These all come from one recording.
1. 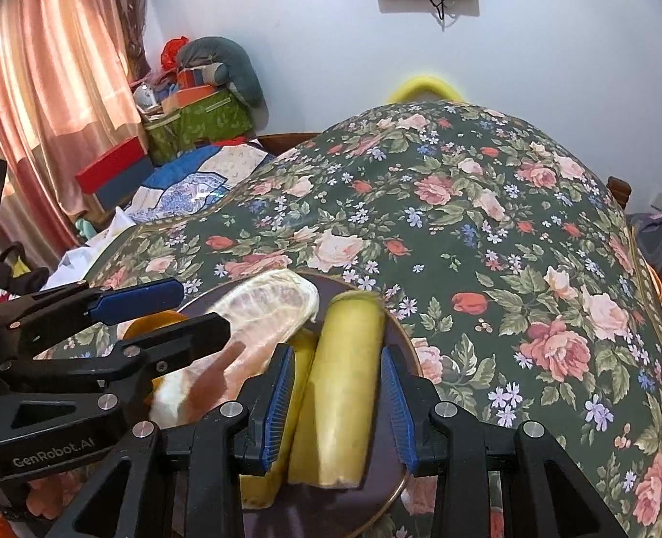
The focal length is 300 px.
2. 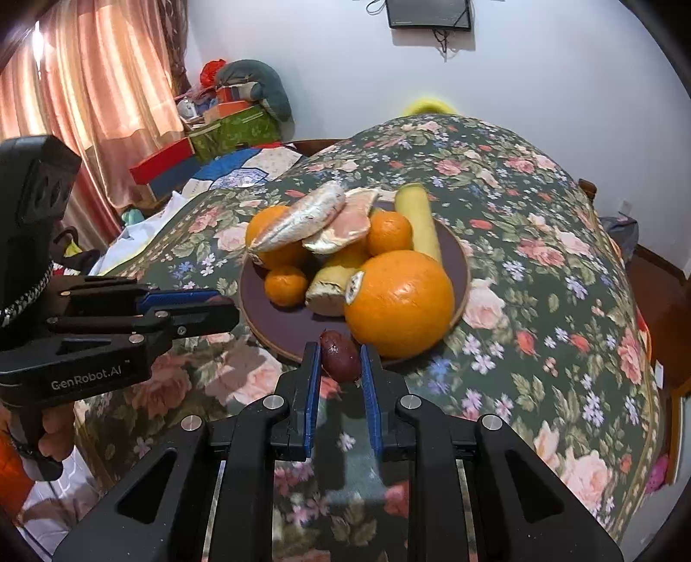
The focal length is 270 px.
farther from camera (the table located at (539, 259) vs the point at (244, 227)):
the point at (244, 227)
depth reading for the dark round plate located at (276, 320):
7.9 inches
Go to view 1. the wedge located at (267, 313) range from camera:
6.1 inches
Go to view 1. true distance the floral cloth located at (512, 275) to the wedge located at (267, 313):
7.9 inches
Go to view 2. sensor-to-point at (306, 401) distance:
3.2 inches
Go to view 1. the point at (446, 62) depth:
37.4 inches
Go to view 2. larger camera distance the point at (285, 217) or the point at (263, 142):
the point at (263, 142)
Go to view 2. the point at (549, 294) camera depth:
7.1 inches
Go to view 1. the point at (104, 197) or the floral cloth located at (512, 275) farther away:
the point at (104, 197)
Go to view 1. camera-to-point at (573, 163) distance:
13.0 inches
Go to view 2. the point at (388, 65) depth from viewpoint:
39.7 inches
